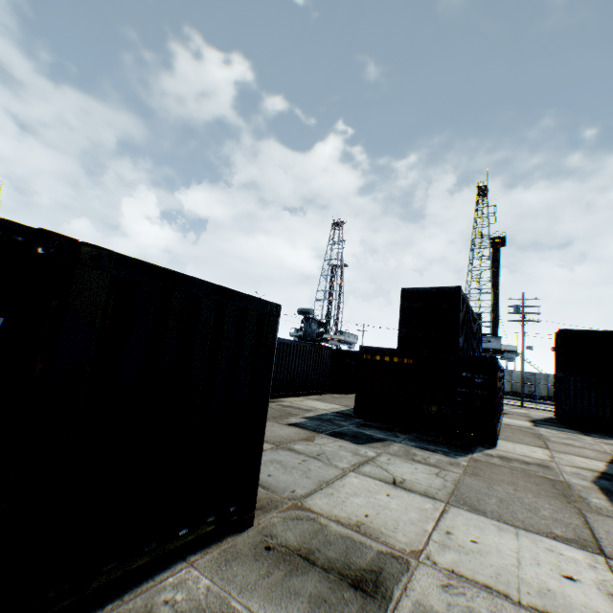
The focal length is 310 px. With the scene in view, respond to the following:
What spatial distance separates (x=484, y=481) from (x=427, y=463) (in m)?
1.26

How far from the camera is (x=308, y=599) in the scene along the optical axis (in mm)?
2975

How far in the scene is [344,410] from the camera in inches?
557

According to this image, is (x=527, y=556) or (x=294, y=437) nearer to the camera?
(x=527, y=556)

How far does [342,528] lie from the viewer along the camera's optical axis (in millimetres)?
4289

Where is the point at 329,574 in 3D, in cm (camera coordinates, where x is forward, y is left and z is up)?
(335, -26, -293)

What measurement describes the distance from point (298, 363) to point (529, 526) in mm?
12499

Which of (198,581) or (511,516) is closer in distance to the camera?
(198,581)

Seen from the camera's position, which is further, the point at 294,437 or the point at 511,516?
the point at 294,437

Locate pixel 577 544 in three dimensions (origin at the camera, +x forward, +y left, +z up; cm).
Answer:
(459, -405, -356)

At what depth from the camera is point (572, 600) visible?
3.39 metres

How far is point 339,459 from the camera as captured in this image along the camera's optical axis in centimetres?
721

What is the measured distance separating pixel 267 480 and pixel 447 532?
2.99 m

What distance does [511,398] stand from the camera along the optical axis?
121 feet

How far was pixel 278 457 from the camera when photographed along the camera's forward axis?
6.85 meters

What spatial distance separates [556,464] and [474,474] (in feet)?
12.9

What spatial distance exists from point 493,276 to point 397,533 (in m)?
55.9

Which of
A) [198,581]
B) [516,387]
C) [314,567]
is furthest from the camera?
[516,387]

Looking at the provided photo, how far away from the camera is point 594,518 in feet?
18.3

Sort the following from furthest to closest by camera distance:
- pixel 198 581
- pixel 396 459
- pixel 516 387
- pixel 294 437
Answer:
pixel 516 387, pixel 294 437, pixel 396 459, pixel 198 581

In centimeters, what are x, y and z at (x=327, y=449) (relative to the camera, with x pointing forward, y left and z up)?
(784, -53, -366)

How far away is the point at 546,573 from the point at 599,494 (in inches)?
188

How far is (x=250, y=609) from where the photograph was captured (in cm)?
278
